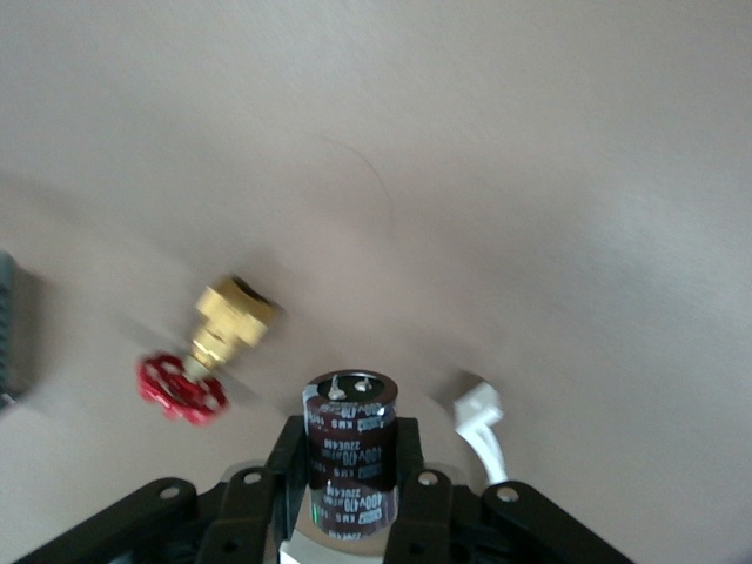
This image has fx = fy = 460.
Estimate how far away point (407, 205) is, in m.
0.235
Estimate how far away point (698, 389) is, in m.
0.263
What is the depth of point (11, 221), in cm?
24.9
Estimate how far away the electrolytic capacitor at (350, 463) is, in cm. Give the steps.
Real size ~ 5.2 cm
Edges: (350, 370), (350, 539)
Size in the image = 539 - 370 = 169 px
Distance = focal length * real size / size in the image = 460 * 5.2 / 169 = 14.2 cm
